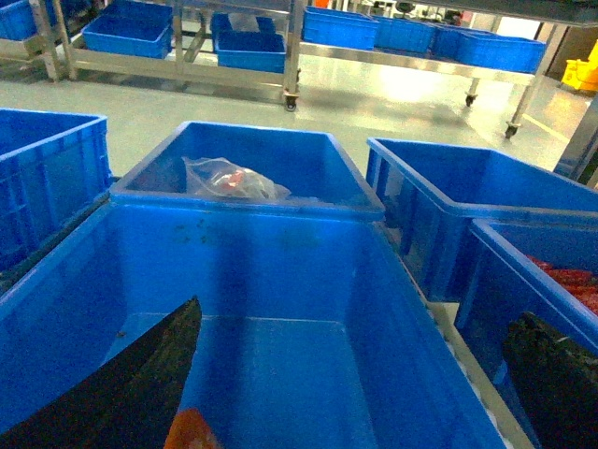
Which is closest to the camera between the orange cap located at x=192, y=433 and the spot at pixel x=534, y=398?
The spot at pixel x=534, y=398.
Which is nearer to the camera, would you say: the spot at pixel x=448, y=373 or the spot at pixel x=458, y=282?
Should be the spot at pixel x=448, y=373.
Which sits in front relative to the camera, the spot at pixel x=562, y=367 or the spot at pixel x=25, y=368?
The spot at pixel x=562, y=367 is closest.
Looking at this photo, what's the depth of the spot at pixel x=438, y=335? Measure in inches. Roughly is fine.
I'd estimate 11 inches.
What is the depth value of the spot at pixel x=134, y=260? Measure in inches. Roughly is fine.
Somewhere near 18 inches.
